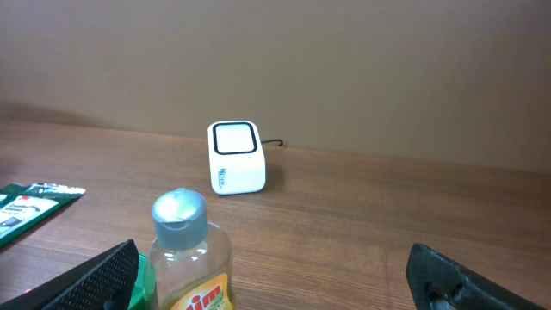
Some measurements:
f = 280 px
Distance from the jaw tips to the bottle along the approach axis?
2.1 inches.

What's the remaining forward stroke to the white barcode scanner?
13.8 inches.

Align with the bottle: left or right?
Left.

